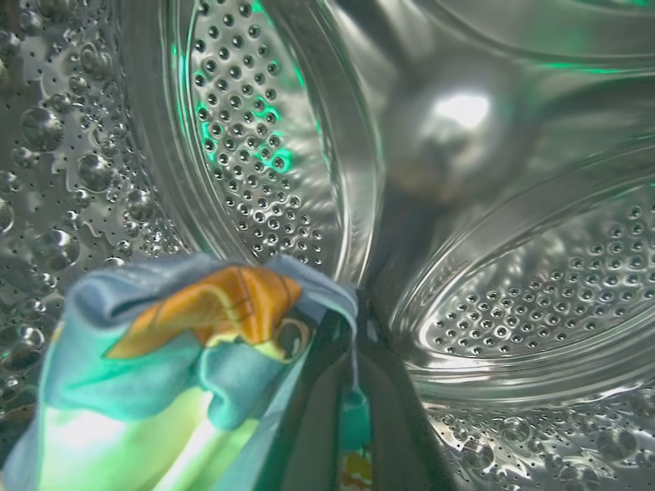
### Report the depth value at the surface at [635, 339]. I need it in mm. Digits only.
203

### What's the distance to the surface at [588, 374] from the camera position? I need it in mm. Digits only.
217

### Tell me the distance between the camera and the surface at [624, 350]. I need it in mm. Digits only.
207

